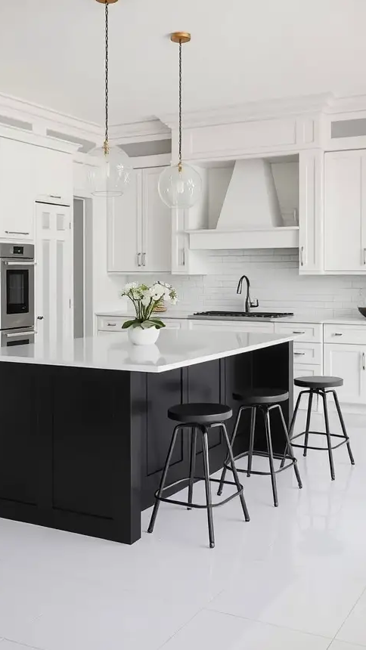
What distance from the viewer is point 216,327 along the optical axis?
6883 millimetres

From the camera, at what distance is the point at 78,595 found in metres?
2.81

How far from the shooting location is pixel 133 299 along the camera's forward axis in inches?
157

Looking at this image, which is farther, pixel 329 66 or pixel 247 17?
pixel 329 66

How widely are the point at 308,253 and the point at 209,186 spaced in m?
1.52

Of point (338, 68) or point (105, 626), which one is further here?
point (338, 68)

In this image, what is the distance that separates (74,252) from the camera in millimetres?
7693

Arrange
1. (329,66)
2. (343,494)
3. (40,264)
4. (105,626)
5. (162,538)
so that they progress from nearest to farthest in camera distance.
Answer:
(105,626)
(162,538)
(343,494)
(329,66)
(40,264)

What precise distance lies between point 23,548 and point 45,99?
435cm

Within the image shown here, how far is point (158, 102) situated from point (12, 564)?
463 cm

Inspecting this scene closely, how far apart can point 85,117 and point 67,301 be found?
1857 millimetres

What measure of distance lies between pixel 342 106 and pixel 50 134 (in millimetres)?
2799

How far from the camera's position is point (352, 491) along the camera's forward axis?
4.18 m

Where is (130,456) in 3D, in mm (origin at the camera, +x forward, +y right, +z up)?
(3361, -249, -626)

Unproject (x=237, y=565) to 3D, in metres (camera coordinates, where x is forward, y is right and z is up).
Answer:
(3.11, 0.24, -1.06)

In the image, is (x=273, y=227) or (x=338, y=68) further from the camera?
(x=273, y=227)

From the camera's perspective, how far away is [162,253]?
752cm

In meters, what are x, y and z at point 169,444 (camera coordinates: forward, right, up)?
(4.08, -0.08, -0.69)

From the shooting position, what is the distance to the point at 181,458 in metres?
4.22

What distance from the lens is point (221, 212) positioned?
7071 millimetres

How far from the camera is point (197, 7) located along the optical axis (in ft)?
13.9

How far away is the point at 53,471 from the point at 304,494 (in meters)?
1.50

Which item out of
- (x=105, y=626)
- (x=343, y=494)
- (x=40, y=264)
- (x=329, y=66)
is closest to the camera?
(x=105, y=626)
